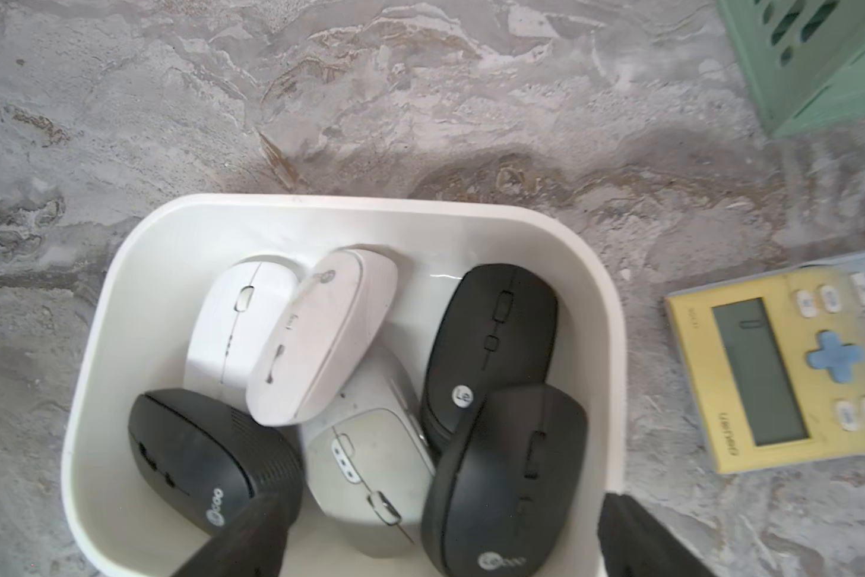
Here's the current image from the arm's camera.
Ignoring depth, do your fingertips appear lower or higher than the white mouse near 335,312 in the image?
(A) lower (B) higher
A
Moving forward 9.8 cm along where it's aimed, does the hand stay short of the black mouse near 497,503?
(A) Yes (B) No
B
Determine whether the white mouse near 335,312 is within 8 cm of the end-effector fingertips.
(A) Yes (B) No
B
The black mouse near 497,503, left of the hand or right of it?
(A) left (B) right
B
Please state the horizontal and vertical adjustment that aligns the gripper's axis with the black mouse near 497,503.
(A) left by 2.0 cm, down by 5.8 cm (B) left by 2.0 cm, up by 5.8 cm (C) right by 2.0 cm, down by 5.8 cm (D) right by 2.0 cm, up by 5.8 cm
C
